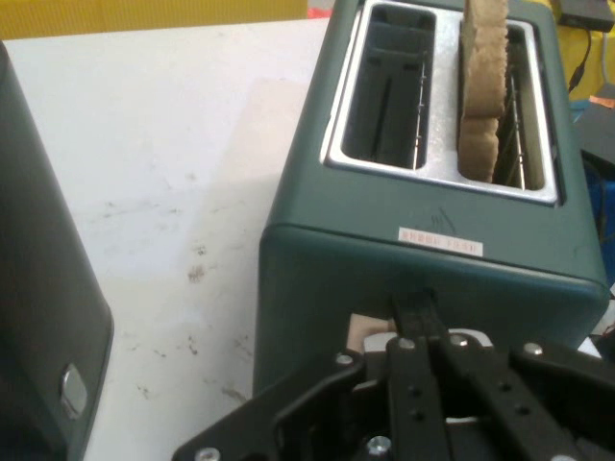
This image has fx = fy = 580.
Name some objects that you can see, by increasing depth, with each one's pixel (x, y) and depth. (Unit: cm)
- green toaster: [372, 206]; 21.5 cm
- bread slice: [484, 32]; 21.9 cm

